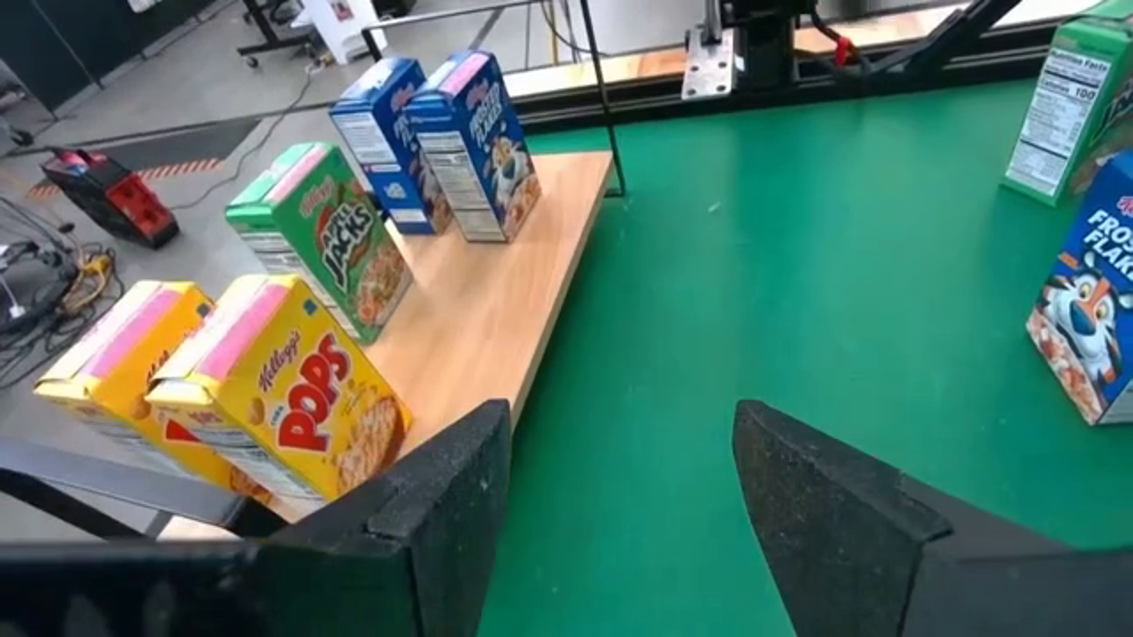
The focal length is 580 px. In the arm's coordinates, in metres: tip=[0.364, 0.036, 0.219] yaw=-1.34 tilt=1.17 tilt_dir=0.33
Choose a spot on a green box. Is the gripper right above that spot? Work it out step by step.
Green box: at (305, 202)
Where the gripper would land: below the picture
Gap right in the picture: about -0.193 m
Gap up in the picture: about 0.238 m
Picture right, in the arm's axes = (cos(yaw), sin(yaw)) = (cos(-1.34), sin(-1.34)) = (0.229, -0.973)
Picture up, in the arm's axes = (-sin(yaw), cos(yaw)) = (0.973, 0.229)
Move = gap right * picture right + gap up * picture up = -0.193 * (0.229, -0.973) + 0.238 * (0.973, 0.229) = (0.187, 0.242) m
Goal = tip + move = (0.364, 0.036) + (0.187, 0.242) = (0.551, 0.278) m
Length of the move = sqrt(0.187^2 + 0.242^2) = 0.306 m
Lined up (within 0.02 m)? 0.306 >= 0.02, so no
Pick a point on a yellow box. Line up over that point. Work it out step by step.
Yellow box: at (96, 381)
Where the gripper would land: below the picture
Gap right in the picture: about -0.238 m
Gap up in the picture: about 0.097 m
Picture right, in the arm's axes = (cos(yaw), sin(yaw)) = (cos(-1.34), sin(-1.34)) = (0.229, -0.973)
Picture up, in the arm's axes = (-sin(yaw), cos(yaw)) = (0.973, 0.229)
Move = gap right * picture right + gap up * picture up = -0.238 * (0.229, -0.973) + 0.097 * (0.973, 0.229) = (0.040, 0.254) m
Goal = tip + move = (0.364, 0.036) + (0.040, 0.254) = (0.404, 0.290) m
Length of the move = sqrt(0.040^2 + 0.254^2) = 0.257 m
Lined up already (within 0.02 m)? 0.257 >= 0.02, so no
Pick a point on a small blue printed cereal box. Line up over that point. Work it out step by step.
Small blue printed cereal box: at (1080, 324)
Where the gripper would land: below the picture
Gap right in the picture: about 0.221 m
Gap up in the picture: about 0.147 m
Picture right, in the arm's axes = (cos(yaw), sin(yaw)) = (cos(-1.34), sin(-1.34)) = (0.229, -0.973)
Picture up, in the arm's axes = (-sin(yaw), cos(yaw)) = (0.973, 0.229)
Move = gap right * picture right + gap up * picture up = 0.221 * (0.229, -0.973) + 0.147 * (0.973, 0.229) = (0.194, -0.181) m
Goal = tip + move = (0.364, 0.036) + (0.194, -0.181) = (0.558, -0.145) m
Length of the move = sqrt(0.194^2 + (-0.181)^2) = 0.265 m
Lined up already (within 0.02 m)? 0.265 >= 0.02, so no
